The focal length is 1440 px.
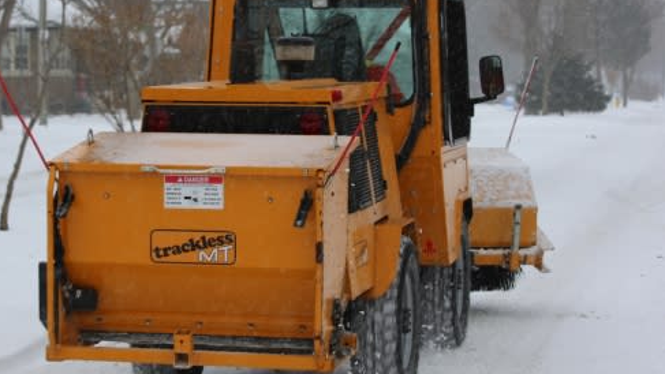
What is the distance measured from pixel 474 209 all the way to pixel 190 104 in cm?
419

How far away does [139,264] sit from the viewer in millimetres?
7108

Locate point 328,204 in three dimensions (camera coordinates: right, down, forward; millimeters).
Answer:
(-20, 82, 6905)

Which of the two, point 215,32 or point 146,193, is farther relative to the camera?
point 215,32

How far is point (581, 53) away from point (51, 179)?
63.3 m

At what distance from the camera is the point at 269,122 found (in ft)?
25.4

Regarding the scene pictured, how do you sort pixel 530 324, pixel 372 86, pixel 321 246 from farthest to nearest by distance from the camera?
pixel 530 324, pixel 372 86, pixel 321 246

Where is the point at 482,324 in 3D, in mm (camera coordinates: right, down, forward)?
(1193, 1090, 11455)

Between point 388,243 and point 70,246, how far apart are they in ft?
5.80

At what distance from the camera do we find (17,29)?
182ft

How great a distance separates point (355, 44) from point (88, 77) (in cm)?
1572

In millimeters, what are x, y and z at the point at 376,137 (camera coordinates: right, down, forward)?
(250, -285, 8225)

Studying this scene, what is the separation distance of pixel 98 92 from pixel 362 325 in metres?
15.4

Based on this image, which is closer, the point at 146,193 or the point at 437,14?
the point at 146,193

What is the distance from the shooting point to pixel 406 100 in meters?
9.03

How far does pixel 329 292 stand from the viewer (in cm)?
701

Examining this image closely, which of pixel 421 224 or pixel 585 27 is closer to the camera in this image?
pixel 421 224

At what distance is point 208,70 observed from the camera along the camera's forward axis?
961cm

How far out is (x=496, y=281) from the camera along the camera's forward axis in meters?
12.1

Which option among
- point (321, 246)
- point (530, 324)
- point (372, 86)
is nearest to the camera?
point (321, 246)

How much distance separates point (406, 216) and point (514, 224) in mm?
2717

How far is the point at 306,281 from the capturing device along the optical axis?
23.1ft

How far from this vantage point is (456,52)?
9733mm
